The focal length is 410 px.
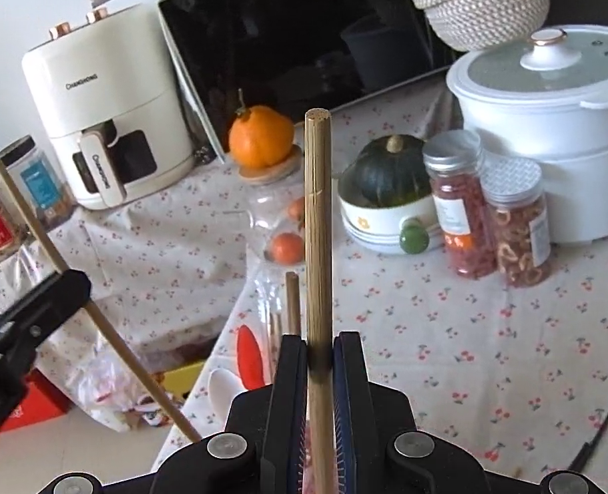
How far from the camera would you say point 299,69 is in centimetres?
66.2

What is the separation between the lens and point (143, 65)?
695 millimetres

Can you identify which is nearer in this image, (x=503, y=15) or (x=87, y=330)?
(x=503, y=15)

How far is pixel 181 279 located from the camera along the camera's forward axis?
808 mm

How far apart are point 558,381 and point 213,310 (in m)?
0.585

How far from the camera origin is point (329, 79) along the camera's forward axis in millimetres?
679

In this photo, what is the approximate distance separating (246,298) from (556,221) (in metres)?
0.375

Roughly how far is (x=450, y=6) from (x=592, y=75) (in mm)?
186

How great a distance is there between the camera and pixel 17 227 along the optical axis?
75.6 centimetres

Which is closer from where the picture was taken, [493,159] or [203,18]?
[493,159]

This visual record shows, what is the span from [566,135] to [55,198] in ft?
2.504

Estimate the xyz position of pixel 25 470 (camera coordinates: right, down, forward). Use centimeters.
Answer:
(-61.8, 50.6, 88.7)

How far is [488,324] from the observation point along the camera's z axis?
1.468 ft

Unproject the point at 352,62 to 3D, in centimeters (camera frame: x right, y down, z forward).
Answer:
(6.8, -26.5, 67.3)

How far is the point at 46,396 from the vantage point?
37.69 inches

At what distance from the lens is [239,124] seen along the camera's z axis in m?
0.572
